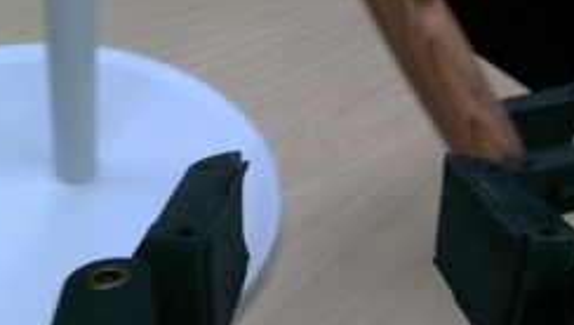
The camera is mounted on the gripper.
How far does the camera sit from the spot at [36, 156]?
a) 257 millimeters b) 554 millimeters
a
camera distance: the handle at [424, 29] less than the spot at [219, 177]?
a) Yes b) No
b
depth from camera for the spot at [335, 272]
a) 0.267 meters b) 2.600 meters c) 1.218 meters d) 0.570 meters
a
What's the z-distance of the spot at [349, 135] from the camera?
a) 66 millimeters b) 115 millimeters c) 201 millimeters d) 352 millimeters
d
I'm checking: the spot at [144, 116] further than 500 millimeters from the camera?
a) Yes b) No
b
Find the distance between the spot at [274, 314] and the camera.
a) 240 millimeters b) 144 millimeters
a
